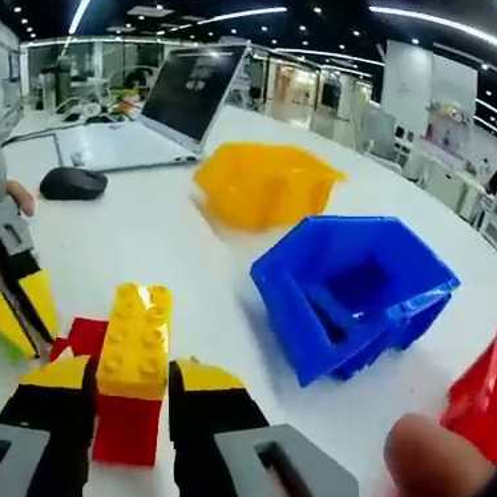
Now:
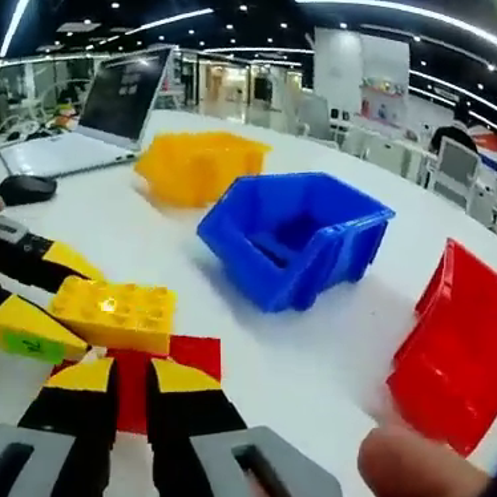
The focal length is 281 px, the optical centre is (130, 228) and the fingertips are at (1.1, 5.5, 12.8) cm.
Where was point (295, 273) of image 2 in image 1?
[349, 352]
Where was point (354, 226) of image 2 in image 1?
[421, 303]
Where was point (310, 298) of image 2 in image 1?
[355, 371]
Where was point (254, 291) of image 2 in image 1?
[298, 362]
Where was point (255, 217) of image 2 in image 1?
[316, 263]
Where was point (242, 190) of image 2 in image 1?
[308, 232]
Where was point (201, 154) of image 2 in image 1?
[268, 173]
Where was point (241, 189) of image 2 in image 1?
[307, 230]
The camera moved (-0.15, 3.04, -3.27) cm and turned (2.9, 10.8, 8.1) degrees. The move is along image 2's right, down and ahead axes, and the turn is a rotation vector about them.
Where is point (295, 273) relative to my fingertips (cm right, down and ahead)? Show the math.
Same point in image 1: (349, 352)
Lens distortion: too large to triangulate
Depth: about 16.2 cm
Right of the camera: about 11.0 cm
Down from the camera: about 3.0 cm
Offset = (right, down, depth) - fingertips = (11.0, 3.0, 16.2) - (1.1, 5.5, 12.8) = (9.9, -2.5, 3.4) cm
Between the fingers? no
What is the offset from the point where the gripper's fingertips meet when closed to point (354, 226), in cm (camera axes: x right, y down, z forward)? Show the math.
Same point in image 1: (421, 303)
Lens distortion: too large to triangulate
Depth: about 16.1 cm
Right of the camera: about 16.7 cm
Down from the camera: about -0.1 cm
Offset = (right, down, depth) - fingertips = (16.7, -0.1, 16.1) - (1.1, 5.5, 12.8) = (15.6, -5.6, 3.3) cm
Between the fingers? no
